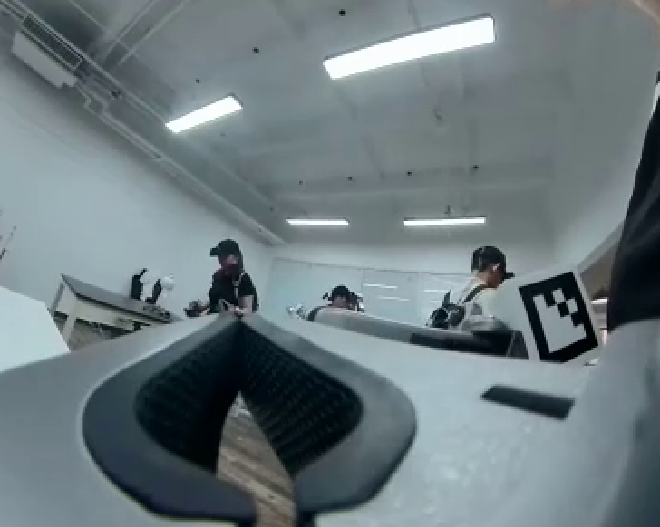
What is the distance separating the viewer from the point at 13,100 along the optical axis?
145.1 centimetres

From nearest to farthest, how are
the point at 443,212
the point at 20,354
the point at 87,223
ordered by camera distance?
the point at 20,354 → the point at 87,223 → the point at 443,212

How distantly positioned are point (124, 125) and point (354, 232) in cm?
486.9

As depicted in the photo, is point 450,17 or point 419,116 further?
point 419,116

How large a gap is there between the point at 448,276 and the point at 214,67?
521.1 cm

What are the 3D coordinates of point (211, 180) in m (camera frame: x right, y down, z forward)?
(-2.208, -1.530, 4.650)

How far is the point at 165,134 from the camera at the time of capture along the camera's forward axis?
11.700 ft

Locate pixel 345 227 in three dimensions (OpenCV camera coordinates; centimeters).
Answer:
(35.2, -78.1, 617.0)

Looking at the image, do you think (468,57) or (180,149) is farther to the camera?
(180,149)

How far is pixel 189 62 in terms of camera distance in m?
2.446

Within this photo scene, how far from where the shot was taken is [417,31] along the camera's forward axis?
1.446 m

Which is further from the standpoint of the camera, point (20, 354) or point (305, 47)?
point (305, 47)

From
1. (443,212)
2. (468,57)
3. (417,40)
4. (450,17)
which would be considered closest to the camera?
(417,40)

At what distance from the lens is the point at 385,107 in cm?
316.8

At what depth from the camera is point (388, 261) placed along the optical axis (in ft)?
18.774

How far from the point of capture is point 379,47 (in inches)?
61.17

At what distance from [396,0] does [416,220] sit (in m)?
3.114

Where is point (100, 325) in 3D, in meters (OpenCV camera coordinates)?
(-3.205, 1.147, 3.195)

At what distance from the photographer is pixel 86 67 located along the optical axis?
6.139 ft

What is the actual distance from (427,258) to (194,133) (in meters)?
4.954

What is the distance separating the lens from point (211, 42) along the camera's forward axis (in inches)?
85.74

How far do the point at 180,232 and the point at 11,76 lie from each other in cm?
368.6

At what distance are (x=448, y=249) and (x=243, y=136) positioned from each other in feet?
14.178
